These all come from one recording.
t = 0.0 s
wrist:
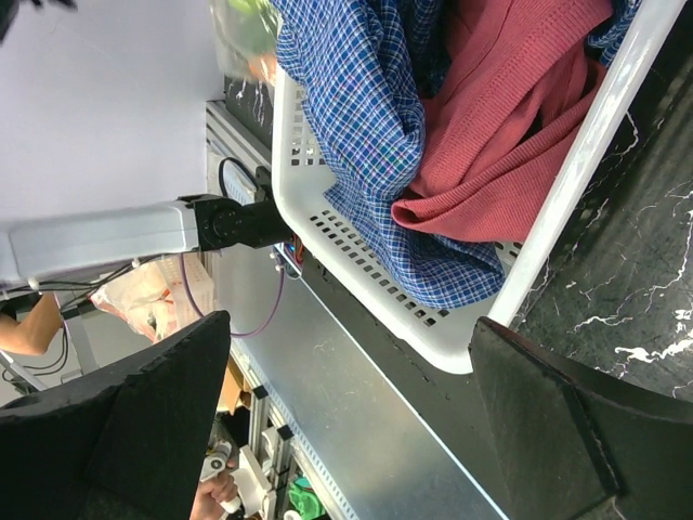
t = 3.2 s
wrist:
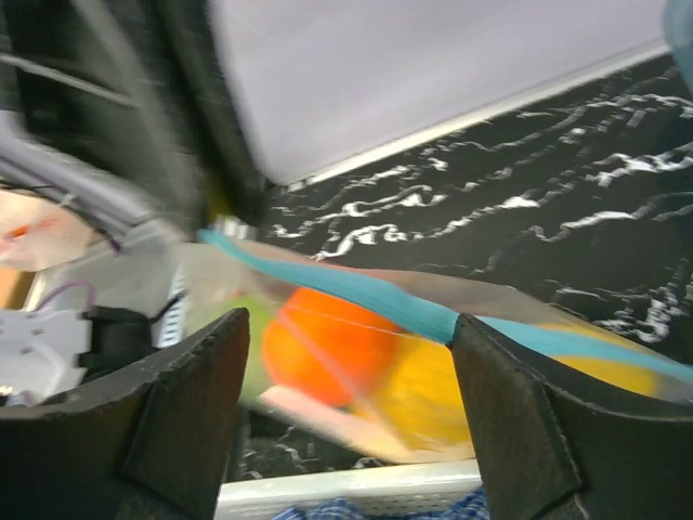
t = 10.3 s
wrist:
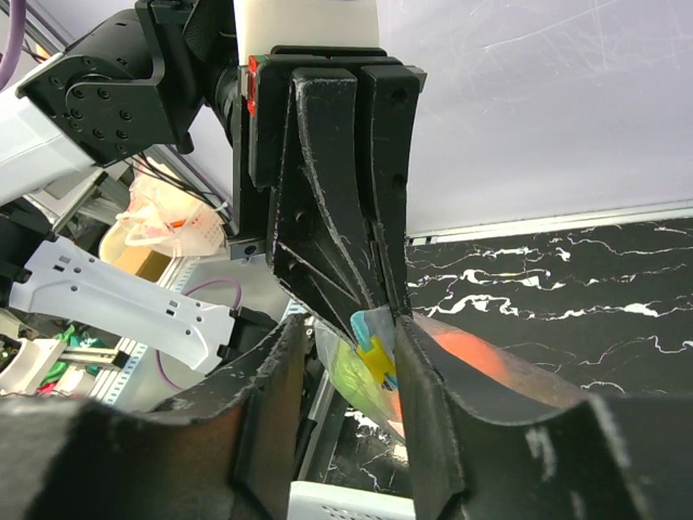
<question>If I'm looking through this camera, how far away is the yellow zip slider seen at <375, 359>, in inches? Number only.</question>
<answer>6.6</answer>
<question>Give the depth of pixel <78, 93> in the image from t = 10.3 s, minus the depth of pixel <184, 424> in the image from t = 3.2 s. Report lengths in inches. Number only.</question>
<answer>4.9</answer>
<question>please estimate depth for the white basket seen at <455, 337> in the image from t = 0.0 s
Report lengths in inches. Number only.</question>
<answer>11.6</answer>
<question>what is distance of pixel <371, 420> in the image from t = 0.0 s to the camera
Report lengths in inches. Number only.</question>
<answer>23.3</answer>
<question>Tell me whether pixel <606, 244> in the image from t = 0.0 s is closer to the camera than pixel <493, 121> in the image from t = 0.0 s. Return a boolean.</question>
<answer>false</answer>
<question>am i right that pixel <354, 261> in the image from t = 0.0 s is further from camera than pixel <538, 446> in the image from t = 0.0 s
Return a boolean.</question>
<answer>true</answer>
